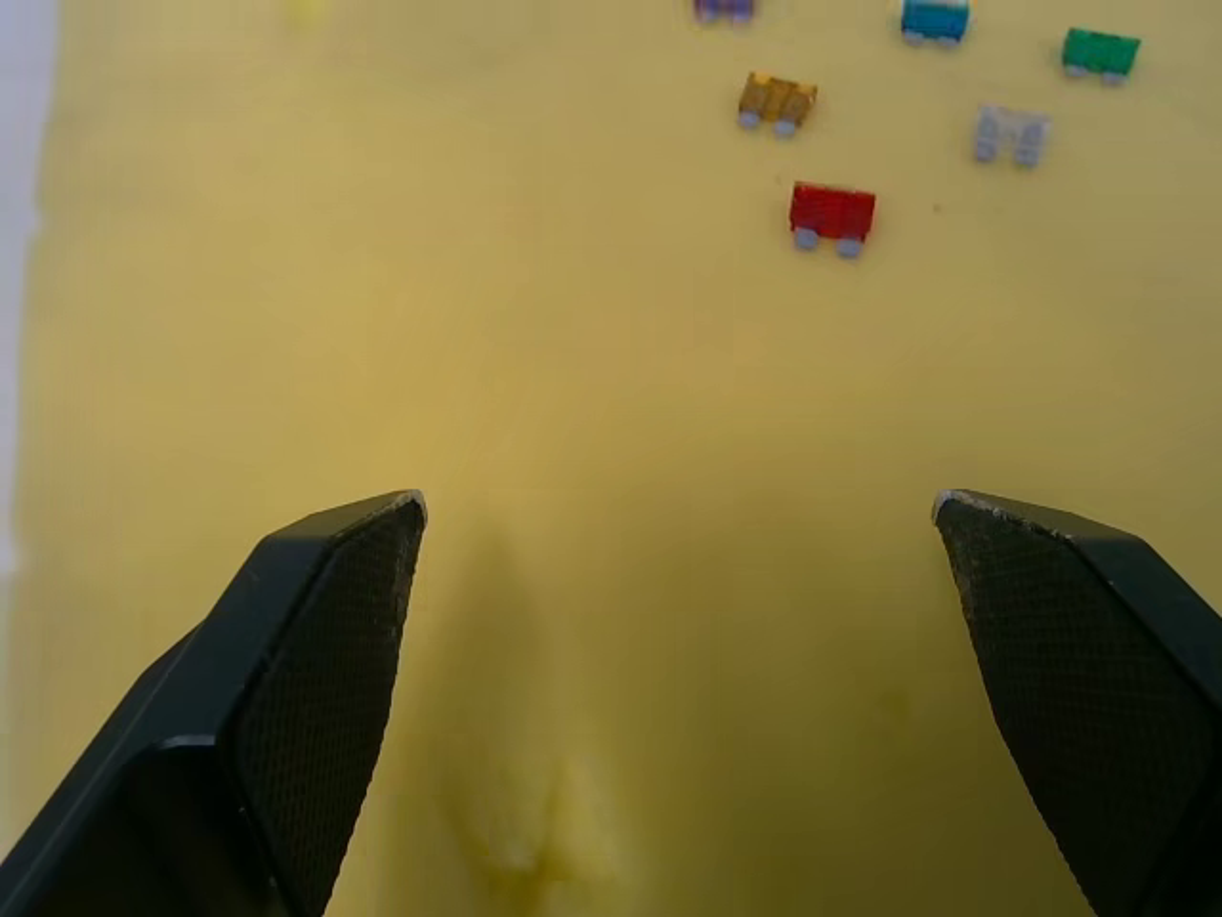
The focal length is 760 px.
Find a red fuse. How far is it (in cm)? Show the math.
Pixel: (825, 211)
Edge pixels: (791, 213), (870, 227)
Size in the image = √((870 - 791)² + (227 - 213)²) = 80 px
Physical size ≈ 1.7 cm
Depth = focal length · physical size / size in the image = 760 · 1.7 / 80 = 16.1 cm
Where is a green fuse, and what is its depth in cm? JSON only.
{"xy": [1093, 52], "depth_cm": 19.9}
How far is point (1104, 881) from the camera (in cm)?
6.7
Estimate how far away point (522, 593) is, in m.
0.12
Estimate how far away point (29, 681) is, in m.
0.11
